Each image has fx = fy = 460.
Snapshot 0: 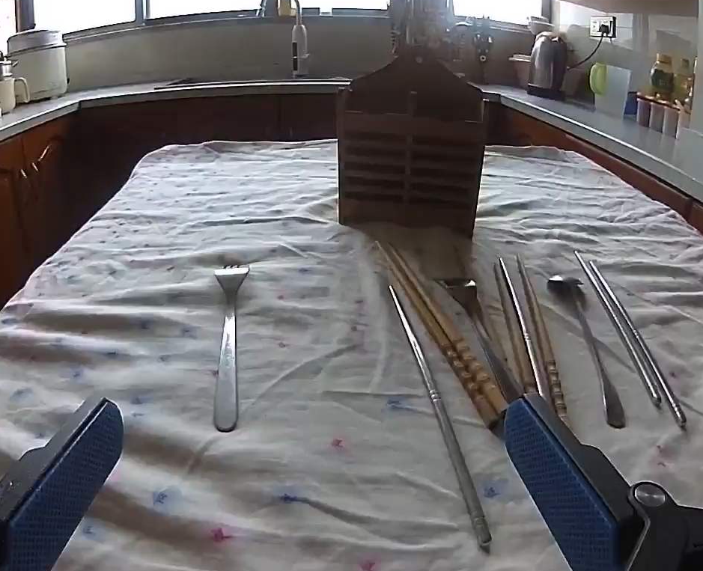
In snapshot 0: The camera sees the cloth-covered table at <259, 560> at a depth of 16 cm.
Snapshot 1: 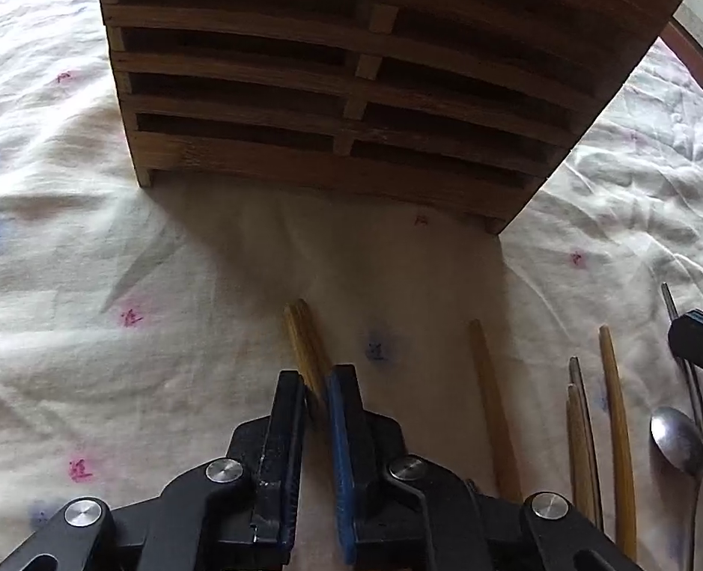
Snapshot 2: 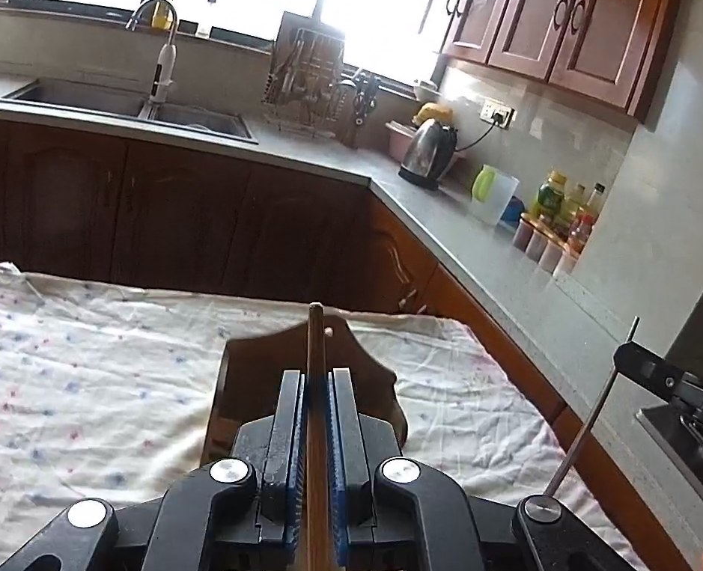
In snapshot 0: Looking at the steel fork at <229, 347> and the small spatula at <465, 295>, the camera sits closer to the steel fork.
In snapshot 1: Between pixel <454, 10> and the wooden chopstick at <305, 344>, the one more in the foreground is pixel <454, 10>.
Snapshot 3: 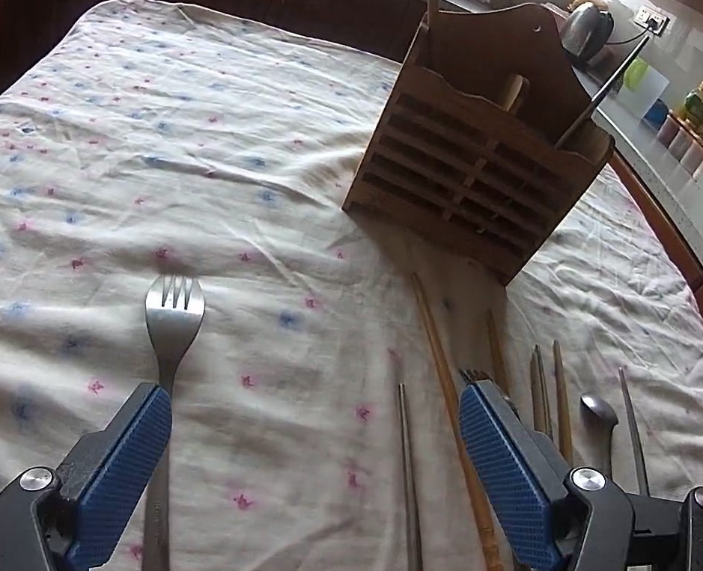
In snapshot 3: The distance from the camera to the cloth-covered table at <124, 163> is 27 cm.
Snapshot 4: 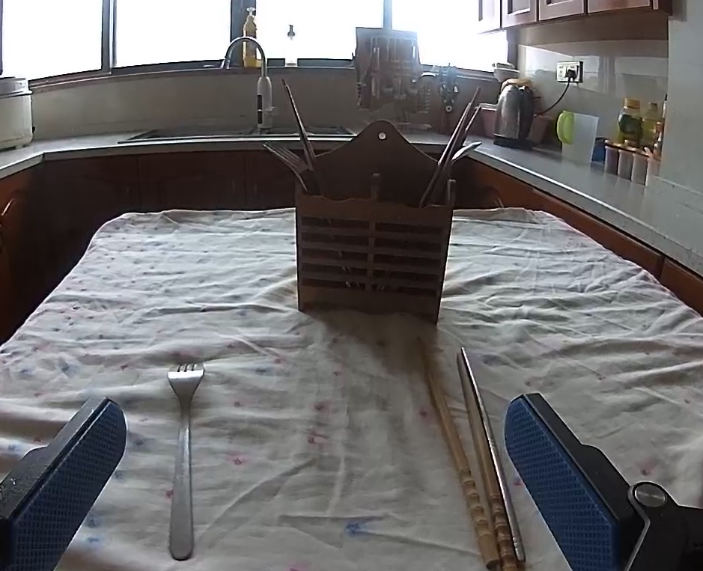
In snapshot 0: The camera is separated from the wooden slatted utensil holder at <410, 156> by 44 cm.
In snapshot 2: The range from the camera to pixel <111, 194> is 115 cm.
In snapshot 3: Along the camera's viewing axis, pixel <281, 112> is 38 cm out.
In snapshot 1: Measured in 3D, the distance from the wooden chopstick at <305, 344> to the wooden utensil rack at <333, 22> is 9 cm.
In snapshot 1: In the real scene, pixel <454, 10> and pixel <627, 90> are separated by 27 cm, point to point.
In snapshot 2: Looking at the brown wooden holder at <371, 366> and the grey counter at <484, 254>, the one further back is the grey counter.
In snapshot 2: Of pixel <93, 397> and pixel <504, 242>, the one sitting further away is pixel <504, 242>.
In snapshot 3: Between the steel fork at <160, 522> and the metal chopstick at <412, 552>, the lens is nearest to the steel fork.
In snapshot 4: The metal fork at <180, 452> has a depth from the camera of 27 cm.
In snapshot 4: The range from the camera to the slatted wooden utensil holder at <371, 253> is 43 cm.
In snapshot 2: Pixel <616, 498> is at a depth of 55 cm.
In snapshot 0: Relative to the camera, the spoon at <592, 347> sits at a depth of 30 cm.
